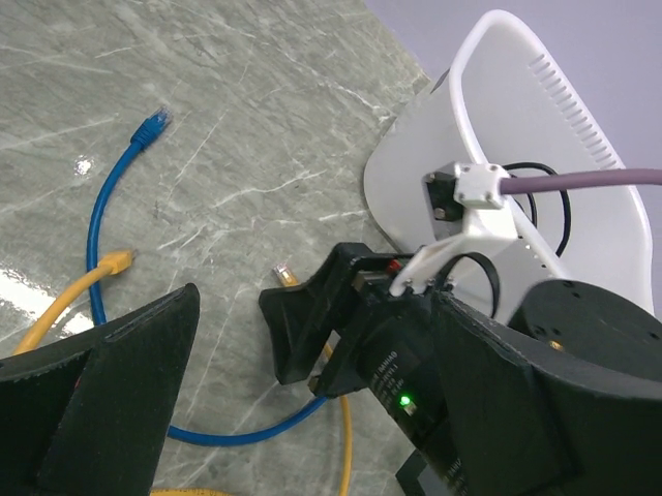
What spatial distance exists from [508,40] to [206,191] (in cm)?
36.5

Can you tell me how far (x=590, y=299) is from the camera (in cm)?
14.7

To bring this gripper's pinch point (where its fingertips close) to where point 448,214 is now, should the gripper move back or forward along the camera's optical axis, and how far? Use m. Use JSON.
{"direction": "forward", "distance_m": 0.051}

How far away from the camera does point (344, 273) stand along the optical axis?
0.687ft

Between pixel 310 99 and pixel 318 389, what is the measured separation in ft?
0.993

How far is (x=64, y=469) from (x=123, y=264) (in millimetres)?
190

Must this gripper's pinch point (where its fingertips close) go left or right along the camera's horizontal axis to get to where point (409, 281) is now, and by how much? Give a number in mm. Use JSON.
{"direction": "right", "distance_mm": 47}

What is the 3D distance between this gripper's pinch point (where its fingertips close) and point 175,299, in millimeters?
48

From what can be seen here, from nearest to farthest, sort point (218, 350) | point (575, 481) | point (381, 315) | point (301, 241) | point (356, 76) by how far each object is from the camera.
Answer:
point (575, 481) → point (381, 315) → point (218, 350) → point (301, 241) → point (356, 76)

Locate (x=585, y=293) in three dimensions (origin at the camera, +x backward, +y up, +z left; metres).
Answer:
(-0.149, -0.016, -0.096)

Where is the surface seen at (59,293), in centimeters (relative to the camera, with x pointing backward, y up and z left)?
(-24.2, -2.6, 16.3)

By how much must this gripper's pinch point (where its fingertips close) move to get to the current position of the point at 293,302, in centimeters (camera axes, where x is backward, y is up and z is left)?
(-11.8, -1.6, 1.8)

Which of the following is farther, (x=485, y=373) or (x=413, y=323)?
(x=413, y=323)

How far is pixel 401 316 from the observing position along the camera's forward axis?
0.720ft

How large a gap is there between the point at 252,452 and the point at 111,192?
205mm

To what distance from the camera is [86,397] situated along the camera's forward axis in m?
0.082

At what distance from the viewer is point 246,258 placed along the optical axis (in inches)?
12.75

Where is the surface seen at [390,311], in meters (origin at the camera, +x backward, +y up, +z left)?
(-0.215, -0.032, -0.032)

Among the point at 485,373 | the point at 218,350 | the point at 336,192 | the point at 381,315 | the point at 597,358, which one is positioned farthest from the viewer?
the point at 336,192

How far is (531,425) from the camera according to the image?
0.075 m

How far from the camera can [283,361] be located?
260 mm

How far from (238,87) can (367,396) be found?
0.989 ft

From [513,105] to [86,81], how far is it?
0.460 meters

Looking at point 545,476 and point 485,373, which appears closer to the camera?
point 545,476

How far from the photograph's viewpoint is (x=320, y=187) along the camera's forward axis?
0.393 meters

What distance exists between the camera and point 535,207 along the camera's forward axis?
1.837ft

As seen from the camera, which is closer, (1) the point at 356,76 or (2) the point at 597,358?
(2) the point at 597,358
